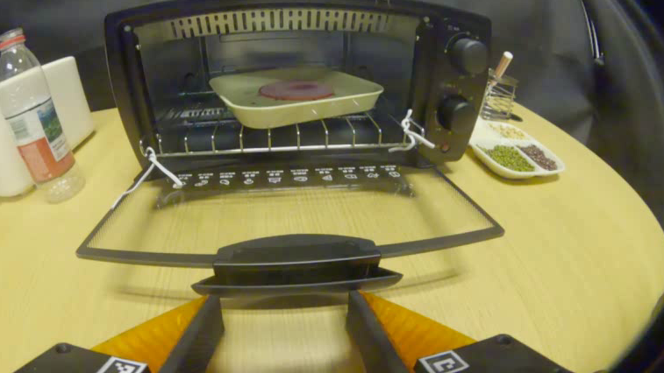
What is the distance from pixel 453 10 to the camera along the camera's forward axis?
0.608 ft

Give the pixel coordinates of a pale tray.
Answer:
(250, 104)

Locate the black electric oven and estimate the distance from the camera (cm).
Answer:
(460,21), 19.3 cm

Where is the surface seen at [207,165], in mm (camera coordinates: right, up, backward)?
(-123, 24, -258)

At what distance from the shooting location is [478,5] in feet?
1.556

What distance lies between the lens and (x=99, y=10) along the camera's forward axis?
0.299 meters

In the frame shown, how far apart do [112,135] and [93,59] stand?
0.240m

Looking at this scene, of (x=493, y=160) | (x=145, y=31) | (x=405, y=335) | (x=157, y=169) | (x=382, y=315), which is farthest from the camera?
(x=493, y=160)

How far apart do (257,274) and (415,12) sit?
0.250m

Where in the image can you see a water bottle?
[32,117]

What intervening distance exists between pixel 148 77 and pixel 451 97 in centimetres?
28.9

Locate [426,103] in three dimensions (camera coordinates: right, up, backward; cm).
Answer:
(9.5, 8.8, -25.1)

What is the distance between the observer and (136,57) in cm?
17.1

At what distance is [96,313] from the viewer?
129mm

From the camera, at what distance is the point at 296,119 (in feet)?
0.807

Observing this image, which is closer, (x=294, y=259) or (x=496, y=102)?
(x=294, y=259)

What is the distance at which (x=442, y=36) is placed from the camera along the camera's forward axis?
20.2 cm

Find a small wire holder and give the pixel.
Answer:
[499,95]

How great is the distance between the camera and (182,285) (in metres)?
0.170

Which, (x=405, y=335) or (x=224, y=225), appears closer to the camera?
(x=405, y=335)

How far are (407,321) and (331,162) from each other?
0.201m

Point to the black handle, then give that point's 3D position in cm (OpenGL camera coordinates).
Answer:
[293,262], at (-1.9, -4.5, -13.9)
